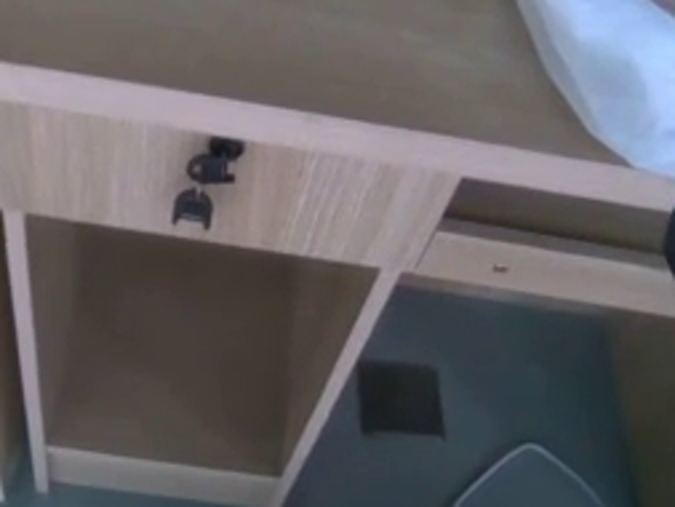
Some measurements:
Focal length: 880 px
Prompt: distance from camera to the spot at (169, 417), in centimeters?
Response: 98.5 centimeters

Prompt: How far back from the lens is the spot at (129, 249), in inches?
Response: 43.5 inches

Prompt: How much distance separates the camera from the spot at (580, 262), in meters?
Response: 0.624 meters

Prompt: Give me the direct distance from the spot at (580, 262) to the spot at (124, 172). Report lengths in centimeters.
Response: 31.6 centimeters

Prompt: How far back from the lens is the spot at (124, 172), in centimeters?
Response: 54.4 centimeters

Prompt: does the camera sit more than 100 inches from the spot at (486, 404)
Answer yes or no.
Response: No

